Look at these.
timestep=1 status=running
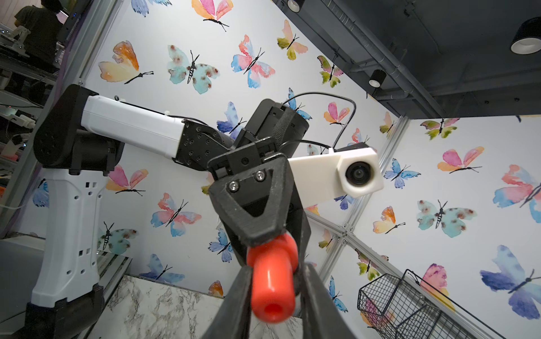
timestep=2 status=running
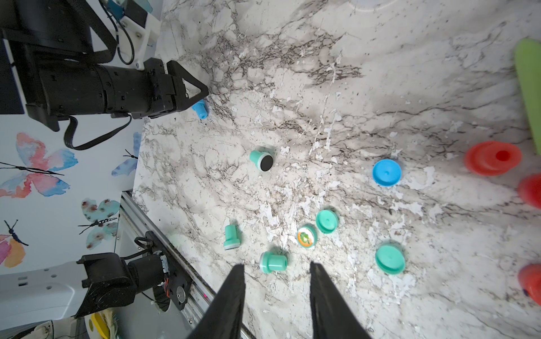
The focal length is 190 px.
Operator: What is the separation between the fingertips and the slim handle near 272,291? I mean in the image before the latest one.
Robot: 26 millimeters
